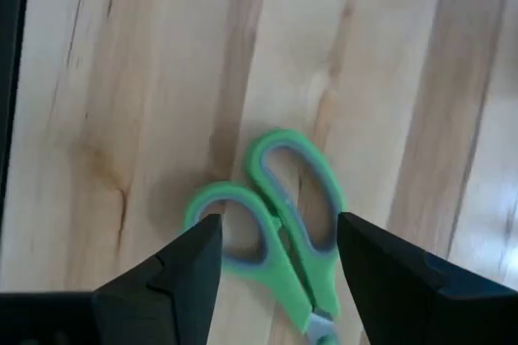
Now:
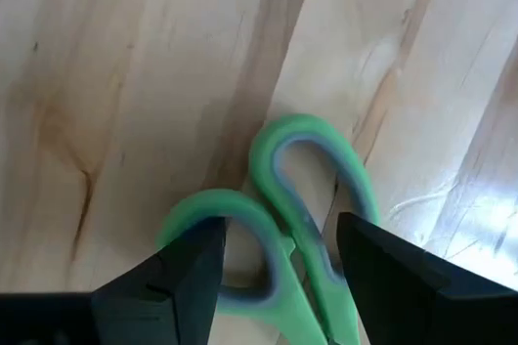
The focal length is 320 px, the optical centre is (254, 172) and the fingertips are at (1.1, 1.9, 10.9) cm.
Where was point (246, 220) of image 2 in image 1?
[244, 202]
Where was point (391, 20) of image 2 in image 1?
[318, 59]
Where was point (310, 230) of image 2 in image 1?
[291, 210]
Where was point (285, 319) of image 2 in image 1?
[275, 279]
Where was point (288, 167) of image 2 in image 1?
[271, 165]
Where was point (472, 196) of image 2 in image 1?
[420, 180]
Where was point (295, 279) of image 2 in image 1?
[282, 249]
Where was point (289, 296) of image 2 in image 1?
[278, 263]
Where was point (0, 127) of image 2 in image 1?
[68, 168]
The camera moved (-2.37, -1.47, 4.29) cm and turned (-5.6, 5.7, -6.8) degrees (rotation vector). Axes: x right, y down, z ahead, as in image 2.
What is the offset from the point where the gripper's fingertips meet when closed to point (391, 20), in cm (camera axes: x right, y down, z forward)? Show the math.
Match in image 1: (318, 59)
Lens distortion: small
Corrected for the turn = (318, 59) rotated by (5.6, -5.7, 6.8) degrees = (302, 32)
Shift in x = 302 − 391 = -89 px
Pixels from centre = 302 − 254 = 48 px
Depth = (focal length × move right − pixels from centre × move ahead) / shift = (320 × (-2.37) − 48 × 4.29) / (-89) = (-758.4 − 205.92) / (-89) = -964.32 / (-89) = 10.8 cm
Right of the camera = (x − centre x) × depth / focal length = (391 − 254) × 10.8 / 320 = 4.6 cm
Down from the camera = (y − centre y) × depth / focal length = (20 − 172) × 10.8 / 320 = -5.1 cm
Offset = (right, down, depth) − fingertips = (4.6, -5.1, 10.8) − (1.1, 1.9, 10.9) = (3.5, -7.0, -0.1) cm
Between the fingers? no
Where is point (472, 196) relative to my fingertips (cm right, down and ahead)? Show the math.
Match in image 1: (420, 180)
Lens distortion: small
Corrected for the turn = (420, 180) rotated by (5.6, -5.7, 6.8) degrees = (381, 166)
Shift in x = 381 − 472 = -91 px
Pixels from centre = 381 − 254 = 127 px
Depth = (focal length × move right − pixels from centre × move ahead) / shift = (320 × (-2.37) − 127 × 4.29) / (-91) = (-758.4 − 544.83) / (-91) = -1303.23 / (-91) = 14.3 cm
Right of the camera ≈ 9.9 cm
Down from the camera ≈ 1.1 cm
Offset = (right, down, depth) − fingertips = (9.9, 1.1, 14.3) − (1.1, 1.9, 10.9) = (8.8, -0.8, 3.4) cm
Between the fingers? no
